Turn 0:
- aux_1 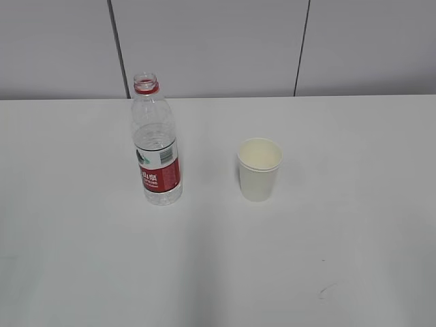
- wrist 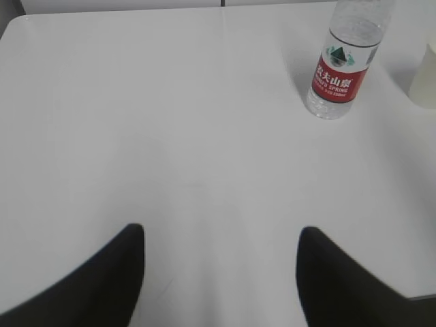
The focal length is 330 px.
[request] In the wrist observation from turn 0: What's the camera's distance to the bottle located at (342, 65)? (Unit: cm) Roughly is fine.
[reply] Somewhere near 40 cm.
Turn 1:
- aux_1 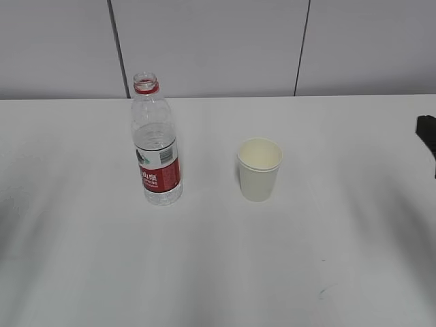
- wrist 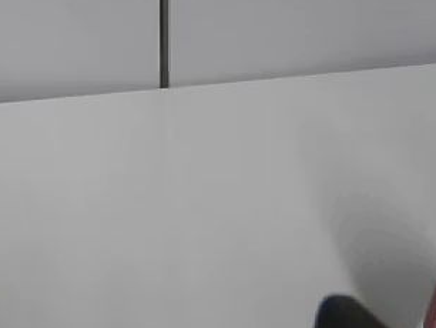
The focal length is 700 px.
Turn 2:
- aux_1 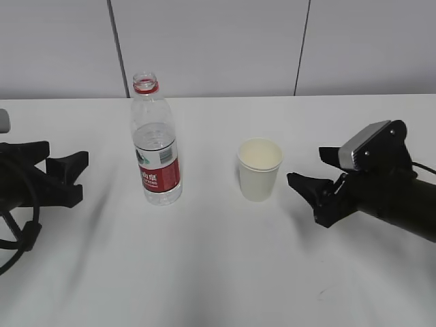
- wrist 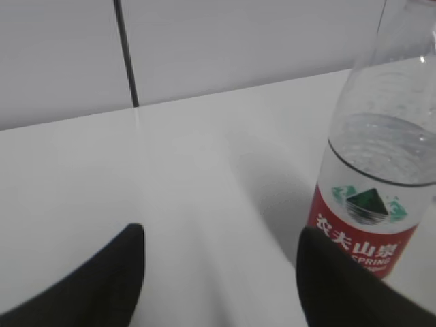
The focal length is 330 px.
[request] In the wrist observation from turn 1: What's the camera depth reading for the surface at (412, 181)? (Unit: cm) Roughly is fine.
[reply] Depth: 51 cm.
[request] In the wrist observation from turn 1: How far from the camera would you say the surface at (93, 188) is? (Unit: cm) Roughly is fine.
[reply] Maybe 48 cm.
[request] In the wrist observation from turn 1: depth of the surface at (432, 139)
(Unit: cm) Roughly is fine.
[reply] About 54 cm from the camera.
